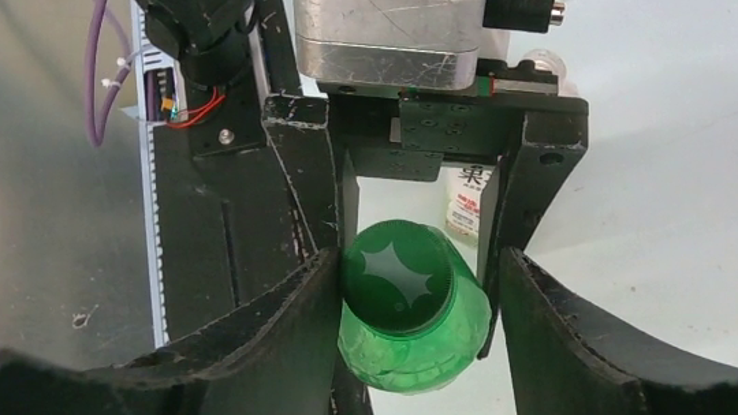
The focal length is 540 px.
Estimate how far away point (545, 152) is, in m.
0.17
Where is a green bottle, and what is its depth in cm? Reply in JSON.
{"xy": [416, 310], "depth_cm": 13.5}
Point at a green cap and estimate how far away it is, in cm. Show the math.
Pixel: (398, 269)
Opposite edges: (397, 220), (397, 333)
Apparent size = 333 - 220 = 113 px
Actual size ≈ 2.9 cm
Distance from the camera = focal length · actual size / apparent size = 540 · 2.9 / 113 = 13.9 cm
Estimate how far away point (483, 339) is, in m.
0.19
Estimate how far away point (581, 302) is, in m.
0.10
